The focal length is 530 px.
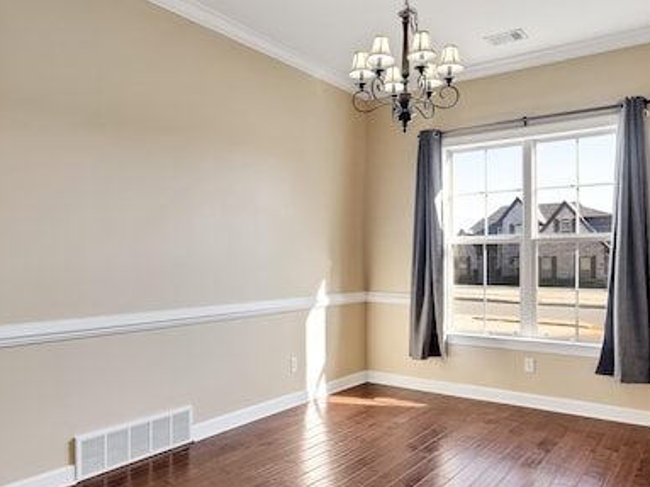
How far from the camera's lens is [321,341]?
4904 mm

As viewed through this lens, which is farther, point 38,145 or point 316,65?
point 316,65

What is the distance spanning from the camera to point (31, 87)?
9.78 ft

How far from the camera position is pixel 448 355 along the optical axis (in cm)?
487

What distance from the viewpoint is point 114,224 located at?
3.32 meters

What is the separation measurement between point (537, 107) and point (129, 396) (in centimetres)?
383

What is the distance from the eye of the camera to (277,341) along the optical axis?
4443mm

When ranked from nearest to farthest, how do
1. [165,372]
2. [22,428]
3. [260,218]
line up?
[22,428]
[165,372]
[260,218]

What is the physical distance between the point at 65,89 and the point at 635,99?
385 centimetres

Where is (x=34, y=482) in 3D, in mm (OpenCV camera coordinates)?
(-1531, 1274, 2924)

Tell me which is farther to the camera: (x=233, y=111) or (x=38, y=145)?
(x=233, y=111)

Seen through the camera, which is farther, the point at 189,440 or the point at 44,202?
the point at 189,440

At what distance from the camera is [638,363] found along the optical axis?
3791 mm

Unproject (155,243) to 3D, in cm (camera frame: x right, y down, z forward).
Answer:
(-109, 0, 353)

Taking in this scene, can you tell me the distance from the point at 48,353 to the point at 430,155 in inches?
135

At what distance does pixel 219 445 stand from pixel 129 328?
1034mm

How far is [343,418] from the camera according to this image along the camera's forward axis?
4238 millimetres

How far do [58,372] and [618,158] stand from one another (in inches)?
160

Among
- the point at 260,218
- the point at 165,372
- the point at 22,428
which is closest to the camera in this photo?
the point at 22,428

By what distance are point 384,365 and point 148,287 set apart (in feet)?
8.84

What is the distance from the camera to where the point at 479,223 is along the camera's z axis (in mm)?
4841

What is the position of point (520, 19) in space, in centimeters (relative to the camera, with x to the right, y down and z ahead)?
(142, -162, 379)

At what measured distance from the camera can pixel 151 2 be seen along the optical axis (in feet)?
11.7
